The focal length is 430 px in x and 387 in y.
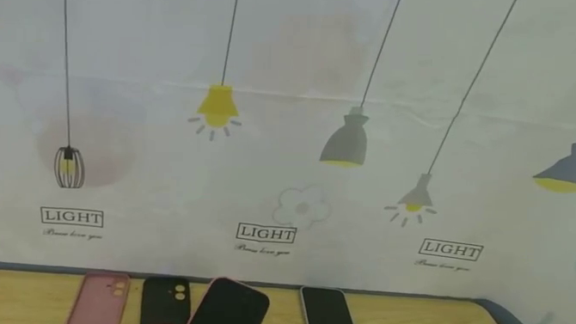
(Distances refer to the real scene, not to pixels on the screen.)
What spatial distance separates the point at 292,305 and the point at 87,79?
0.480 metres

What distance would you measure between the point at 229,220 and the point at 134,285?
0.624ft

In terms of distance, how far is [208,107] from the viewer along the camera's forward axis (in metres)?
0.553

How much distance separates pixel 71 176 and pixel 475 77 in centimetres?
54.1

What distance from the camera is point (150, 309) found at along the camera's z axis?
0.604 meters

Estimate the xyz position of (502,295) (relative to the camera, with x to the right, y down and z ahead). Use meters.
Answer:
(0.339, 0.242, 0.772)

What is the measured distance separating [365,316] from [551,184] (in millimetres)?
328

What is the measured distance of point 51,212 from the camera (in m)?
0.573

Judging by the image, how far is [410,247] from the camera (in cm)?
72.8

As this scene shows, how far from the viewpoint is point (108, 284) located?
623 mm

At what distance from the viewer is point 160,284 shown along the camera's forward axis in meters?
0.648

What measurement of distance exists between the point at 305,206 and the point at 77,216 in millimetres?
338

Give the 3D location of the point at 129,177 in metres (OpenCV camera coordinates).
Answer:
(-0.220, 0.024, 0.578)

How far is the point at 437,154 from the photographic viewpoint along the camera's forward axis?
0.657m

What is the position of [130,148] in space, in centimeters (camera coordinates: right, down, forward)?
(-21.0, -2.1, 55.6)

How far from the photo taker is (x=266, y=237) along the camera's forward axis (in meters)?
0.664

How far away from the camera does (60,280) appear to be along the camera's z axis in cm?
60.6

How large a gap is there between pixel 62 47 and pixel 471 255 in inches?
26.94
